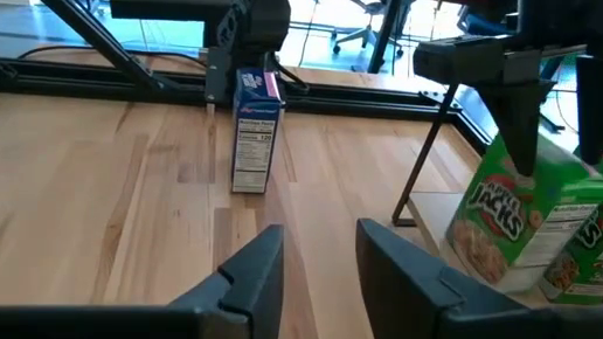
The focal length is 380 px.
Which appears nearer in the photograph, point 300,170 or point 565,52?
point 565,52

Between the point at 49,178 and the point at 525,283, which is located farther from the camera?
the point at 49,178

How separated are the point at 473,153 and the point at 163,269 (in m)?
0.492

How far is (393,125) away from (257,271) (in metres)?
0.589

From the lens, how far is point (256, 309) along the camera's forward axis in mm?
61

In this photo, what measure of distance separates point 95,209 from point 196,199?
0.336ft

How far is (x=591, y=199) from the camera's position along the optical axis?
0.261 metres

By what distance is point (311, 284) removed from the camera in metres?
0.354

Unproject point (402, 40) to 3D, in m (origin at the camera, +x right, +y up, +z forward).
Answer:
(0.917, 1.176, 3.474)

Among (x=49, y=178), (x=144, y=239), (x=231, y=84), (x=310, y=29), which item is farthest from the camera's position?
(x=310, y=29)

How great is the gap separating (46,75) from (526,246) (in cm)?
64.4

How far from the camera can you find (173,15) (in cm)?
82.6

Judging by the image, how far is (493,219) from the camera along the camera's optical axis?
31.2 cm

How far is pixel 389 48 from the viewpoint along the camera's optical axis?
3.266 meters

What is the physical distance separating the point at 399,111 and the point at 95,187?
47.5 centimetres

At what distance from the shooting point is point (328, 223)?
0.423 meters

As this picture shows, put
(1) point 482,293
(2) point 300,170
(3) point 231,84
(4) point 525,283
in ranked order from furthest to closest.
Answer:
1. (3) point 231,84
2. (2) point 300,170
3. (4) point 525,283
4. (1) point 482,293

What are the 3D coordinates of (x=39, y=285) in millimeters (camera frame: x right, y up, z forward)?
(-216, -96, 301)

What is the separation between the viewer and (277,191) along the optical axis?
451mm

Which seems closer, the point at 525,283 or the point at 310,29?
the point at 525,283

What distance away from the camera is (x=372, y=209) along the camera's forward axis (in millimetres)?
455

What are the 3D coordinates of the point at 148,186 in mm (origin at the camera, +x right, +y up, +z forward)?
(-171, -19, 416)

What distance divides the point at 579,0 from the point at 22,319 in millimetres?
269
